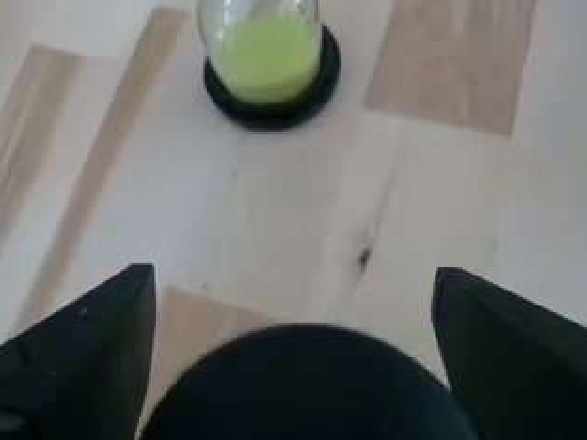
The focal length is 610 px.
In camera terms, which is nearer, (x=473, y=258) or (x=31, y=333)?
(x=31, y=333)

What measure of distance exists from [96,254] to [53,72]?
0.08 metres

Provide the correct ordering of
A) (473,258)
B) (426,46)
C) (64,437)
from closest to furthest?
(64,437)
(473,258)
(426,46)

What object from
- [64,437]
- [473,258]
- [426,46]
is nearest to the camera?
[64,437]

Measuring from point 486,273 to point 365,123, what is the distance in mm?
60

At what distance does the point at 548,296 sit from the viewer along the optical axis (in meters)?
0.18

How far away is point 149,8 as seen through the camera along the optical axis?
227 millimetres

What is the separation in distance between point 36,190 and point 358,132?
11.2cm

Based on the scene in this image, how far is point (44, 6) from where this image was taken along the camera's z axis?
23.3 centimetres

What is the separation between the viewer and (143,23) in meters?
0.23

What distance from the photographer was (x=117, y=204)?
201mm

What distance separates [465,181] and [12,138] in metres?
0.16

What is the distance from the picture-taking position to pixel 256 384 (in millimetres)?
78

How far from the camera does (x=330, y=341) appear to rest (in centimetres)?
8.0

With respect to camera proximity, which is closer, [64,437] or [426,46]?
[64,437]

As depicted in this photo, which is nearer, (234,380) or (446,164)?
(234,380)

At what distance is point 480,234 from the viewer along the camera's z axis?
0.18 metres

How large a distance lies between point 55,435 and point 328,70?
0.525ft

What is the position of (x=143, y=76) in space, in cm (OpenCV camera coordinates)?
(-5.5, -5.3, 21.7)

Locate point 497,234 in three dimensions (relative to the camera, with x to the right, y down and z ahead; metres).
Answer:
(0.059, 0.004, 0.185)

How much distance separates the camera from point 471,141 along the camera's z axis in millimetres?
195

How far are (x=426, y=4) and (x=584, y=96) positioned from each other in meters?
0.06

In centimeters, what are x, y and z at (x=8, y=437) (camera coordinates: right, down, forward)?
(-2.5, 1.9, 5.3)
